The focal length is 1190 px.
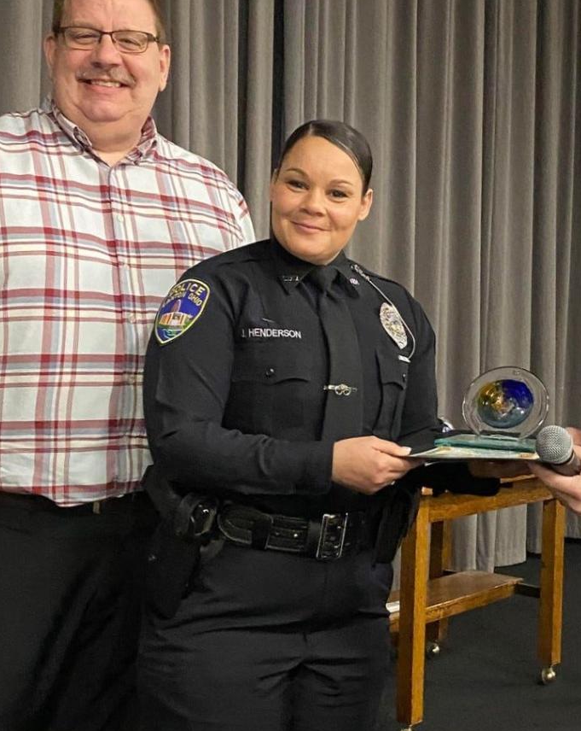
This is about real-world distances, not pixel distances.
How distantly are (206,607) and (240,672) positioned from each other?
90 mm

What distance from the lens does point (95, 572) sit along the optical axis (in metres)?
1.69

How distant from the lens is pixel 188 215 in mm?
1835

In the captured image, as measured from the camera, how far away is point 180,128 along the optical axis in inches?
154

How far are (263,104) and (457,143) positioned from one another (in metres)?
1.33

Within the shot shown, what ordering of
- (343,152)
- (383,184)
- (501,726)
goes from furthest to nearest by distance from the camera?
1. (383,184)
2. (501,726)
3. (343,152)

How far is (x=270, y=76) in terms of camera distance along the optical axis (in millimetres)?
4260

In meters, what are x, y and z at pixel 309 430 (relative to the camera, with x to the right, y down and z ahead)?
(0.02, 0.08, 1.49)

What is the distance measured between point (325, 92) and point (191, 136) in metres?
0.74

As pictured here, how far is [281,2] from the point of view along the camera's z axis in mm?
4511

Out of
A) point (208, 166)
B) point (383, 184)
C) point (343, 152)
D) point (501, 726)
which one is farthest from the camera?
point (383, 184)

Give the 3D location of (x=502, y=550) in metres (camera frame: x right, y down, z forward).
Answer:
(1.00, 0.87, 5.49)

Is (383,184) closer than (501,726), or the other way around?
(501,726)

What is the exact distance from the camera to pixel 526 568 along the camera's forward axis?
555cm

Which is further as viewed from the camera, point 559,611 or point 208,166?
point 559,611

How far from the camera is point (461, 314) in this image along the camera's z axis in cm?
528

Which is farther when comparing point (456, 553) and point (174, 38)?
point (456, 553)

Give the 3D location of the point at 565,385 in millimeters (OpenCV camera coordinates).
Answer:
(1420, 103, 6081)

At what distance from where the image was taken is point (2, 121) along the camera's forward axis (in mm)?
1758

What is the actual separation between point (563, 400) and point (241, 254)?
4738 mm

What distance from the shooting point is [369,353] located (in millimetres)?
1562

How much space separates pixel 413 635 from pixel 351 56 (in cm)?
241

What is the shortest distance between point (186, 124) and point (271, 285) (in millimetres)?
2516
